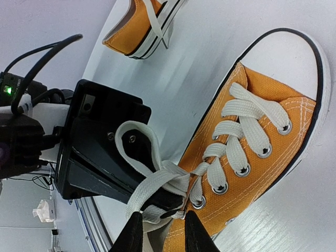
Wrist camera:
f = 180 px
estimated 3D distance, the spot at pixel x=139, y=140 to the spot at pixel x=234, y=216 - 0.090 meters.
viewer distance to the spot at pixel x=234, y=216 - 0.100 meters.
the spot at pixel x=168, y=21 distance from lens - 0.241 meters.
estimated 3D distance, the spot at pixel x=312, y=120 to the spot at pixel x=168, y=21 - 0.237 meters.
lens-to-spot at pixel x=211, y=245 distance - 0.060 meters.
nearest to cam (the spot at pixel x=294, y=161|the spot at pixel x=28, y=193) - The spot at pixel x=294, y=161.
